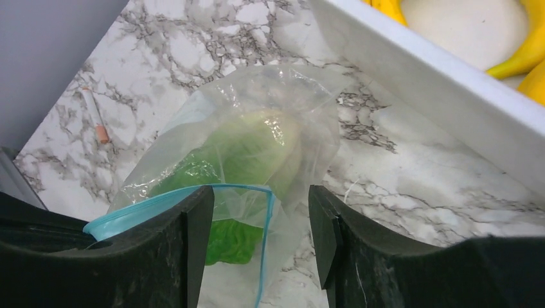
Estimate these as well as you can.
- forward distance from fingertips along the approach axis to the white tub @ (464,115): 9.0 cm
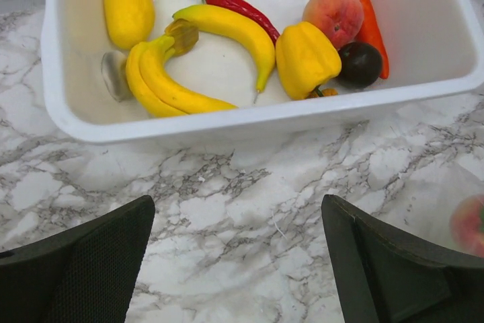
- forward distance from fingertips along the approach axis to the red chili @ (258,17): 33.1 cm
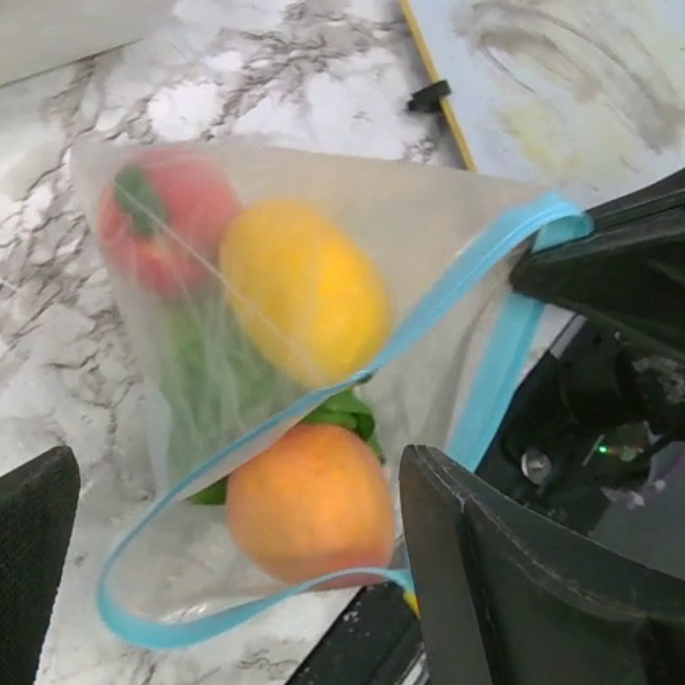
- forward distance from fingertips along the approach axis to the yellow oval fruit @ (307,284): 11.0 cm
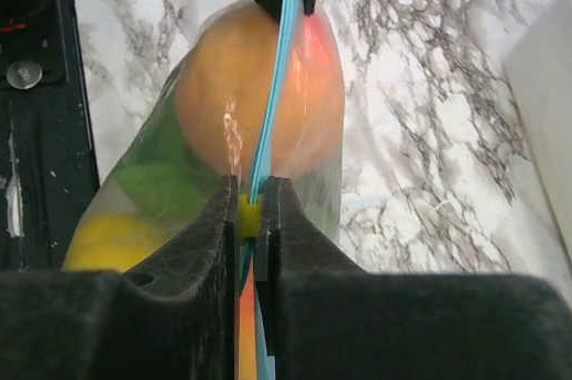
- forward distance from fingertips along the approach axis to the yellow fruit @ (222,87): 4.1 cm
